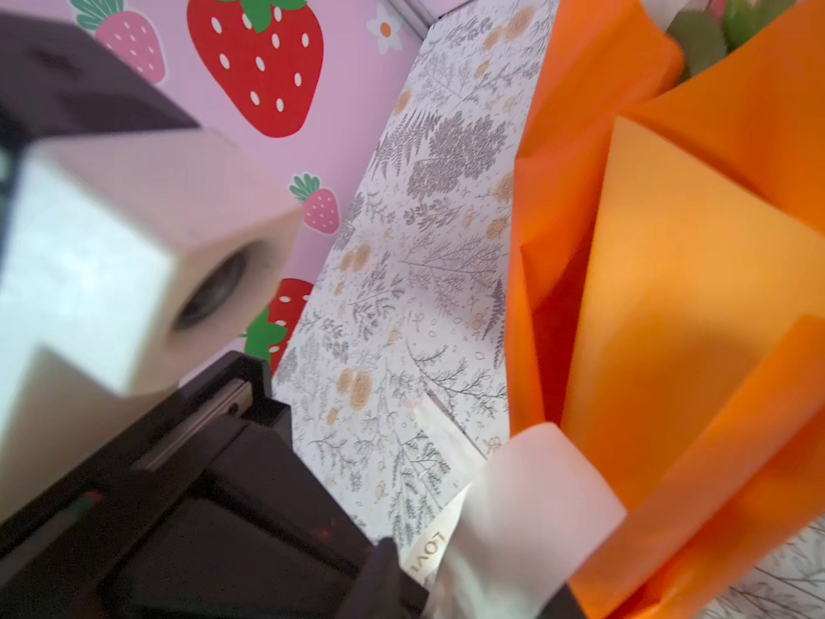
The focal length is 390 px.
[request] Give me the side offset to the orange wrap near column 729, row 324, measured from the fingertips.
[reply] 8.7 centimeters right
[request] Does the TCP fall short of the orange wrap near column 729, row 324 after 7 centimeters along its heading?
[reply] no
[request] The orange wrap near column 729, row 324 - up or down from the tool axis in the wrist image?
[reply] up
